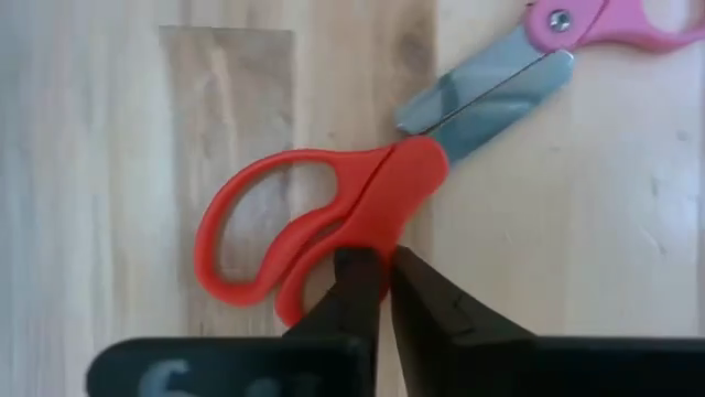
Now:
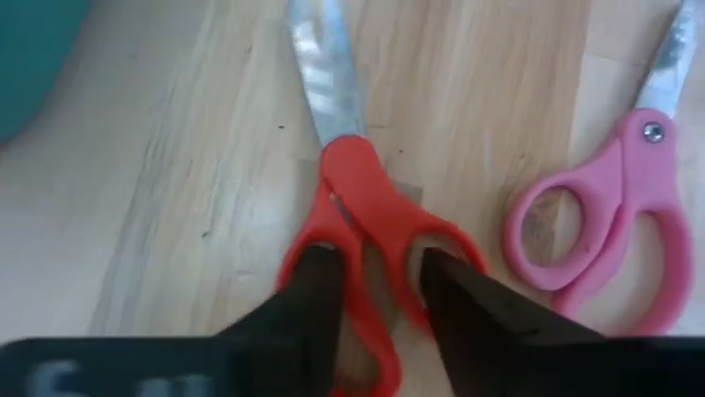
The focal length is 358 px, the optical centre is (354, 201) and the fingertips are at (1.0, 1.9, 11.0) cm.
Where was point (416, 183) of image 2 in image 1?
[286, 26]
